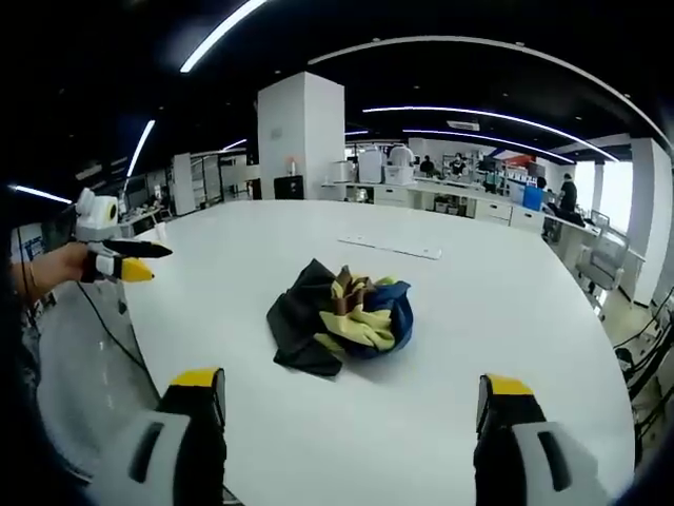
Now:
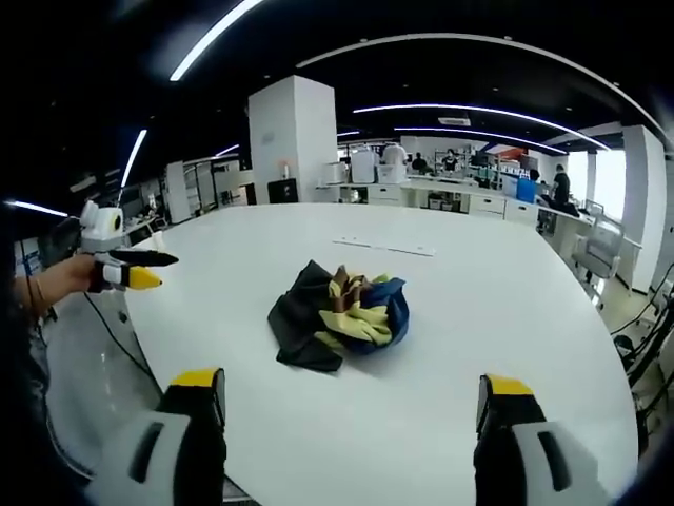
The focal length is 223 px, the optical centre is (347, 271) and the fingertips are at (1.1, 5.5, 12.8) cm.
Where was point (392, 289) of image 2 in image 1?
[396, 293]
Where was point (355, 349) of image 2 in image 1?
[356, 353]
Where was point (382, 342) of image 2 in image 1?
[384, 347]
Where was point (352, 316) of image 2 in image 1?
[354, 320]
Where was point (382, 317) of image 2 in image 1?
[385, 322]
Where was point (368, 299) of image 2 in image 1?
[371, 302]
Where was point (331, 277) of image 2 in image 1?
[334, 278]
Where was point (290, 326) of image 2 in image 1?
[289, 326]
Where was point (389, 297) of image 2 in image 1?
[393, 301]
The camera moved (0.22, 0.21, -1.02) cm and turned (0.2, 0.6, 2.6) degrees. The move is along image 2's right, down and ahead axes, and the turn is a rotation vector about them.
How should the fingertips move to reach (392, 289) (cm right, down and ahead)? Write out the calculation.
In image 1: (396, 293)
Lens distortion: small
With the camera's turn undone = (396, 293) rotated by (-0.2, -0.6, -2.6) degrees = (395, 292)
Parallax in x = 395 - 392 = 3 px, too small to triangulate
Depth: about 31.3 cm
Right of the camera: about 6.4 cm
Down from the camera: about 2.7 cm
From the fingertips = (right, down, depth) - fingertips = (6.4, 2.7, 31.3) - (1.1, 5.5, 12.8) = (5.3, -2.8, 18.5) cm
Between the fingers? no
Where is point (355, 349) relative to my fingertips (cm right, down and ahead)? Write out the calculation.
In image 1: (356, 353)
Lens distortion: small
With the camera's turn undone = (356, 353) rotated by (-0.2, -0.6, -2.6) degrees = (357, 353)
Parallax in y = 353 - 349 = 4 px, too small to triangulate
Depth: about 26.0 cm
Right of the camera: about 1.0 cm
Down from the camera: about 9.6 cm
From the fingertips = (right, down, depth) - fingertips = (1.0, 9.6, 26.0) - (1.1, 5.5, 12.8) = (-0.1, 4.1, 13.2) cm
Between the fingers? no
